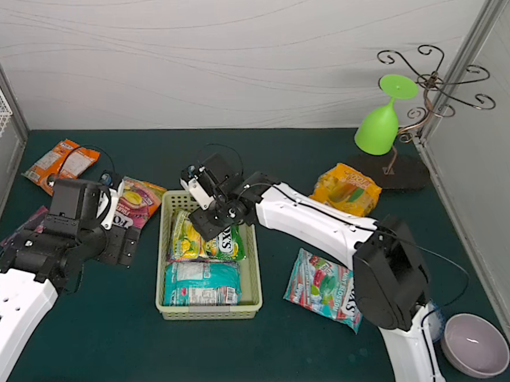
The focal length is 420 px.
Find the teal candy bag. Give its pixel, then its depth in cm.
(185, 282), 90.6 cm
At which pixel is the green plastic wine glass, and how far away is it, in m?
(377, 133), 0.926 m
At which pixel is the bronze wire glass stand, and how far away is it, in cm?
(390, 170), 113.4 cm
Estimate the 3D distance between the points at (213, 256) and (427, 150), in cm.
77.6
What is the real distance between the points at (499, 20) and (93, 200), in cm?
100.4
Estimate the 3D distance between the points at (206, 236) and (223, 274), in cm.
13.3
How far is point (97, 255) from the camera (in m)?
0.656
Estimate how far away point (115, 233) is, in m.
0.691
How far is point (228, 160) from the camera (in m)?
0.755
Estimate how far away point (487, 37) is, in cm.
101.8
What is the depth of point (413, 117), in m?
0.977
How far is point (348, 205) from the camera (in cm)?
101.9
